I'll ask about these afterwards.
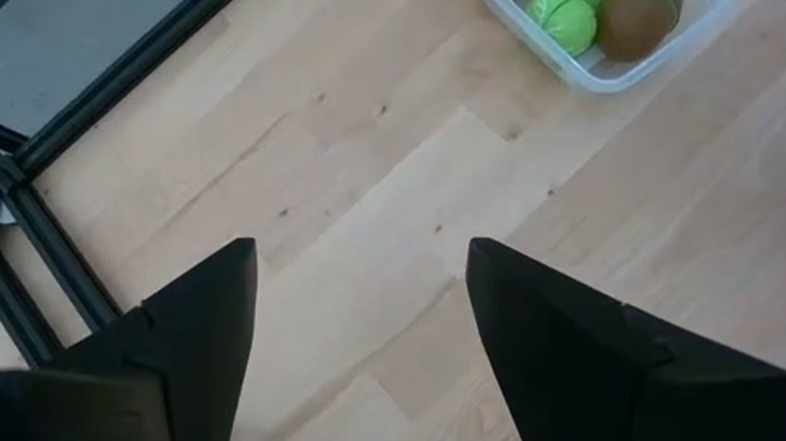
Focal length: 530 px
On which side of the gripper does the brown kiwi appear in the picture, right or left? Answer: Right.
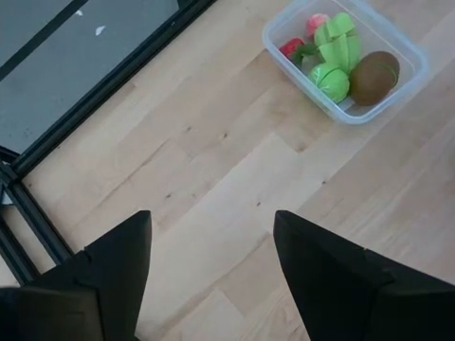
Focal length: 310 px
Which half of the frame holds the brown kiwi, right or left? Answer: Right.
